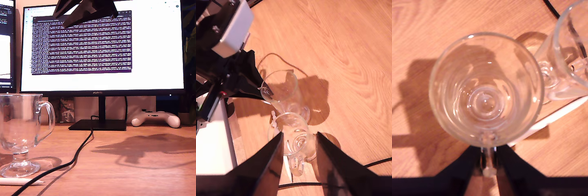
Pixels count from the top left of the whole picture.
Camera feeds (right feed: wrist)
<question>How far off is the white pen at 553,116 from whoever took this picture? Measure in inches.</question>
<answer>~8.6 inches.</answer>
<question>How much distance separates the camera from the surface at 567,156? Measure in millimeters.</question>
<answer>~217 millimeters.</answer>
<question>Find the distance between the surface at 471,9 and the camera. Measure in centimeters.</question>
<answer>~23.2 centimeters.</answer>
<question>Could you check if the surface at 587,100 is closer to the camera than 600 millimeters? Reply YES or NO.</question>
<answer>YES.</answer>
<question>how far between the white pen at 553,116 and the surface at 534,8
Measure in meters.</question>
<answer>~0.140 meters.</answer>
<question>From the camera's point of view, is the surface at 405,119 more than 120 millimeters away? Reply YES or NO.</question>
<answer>YES.</answer>
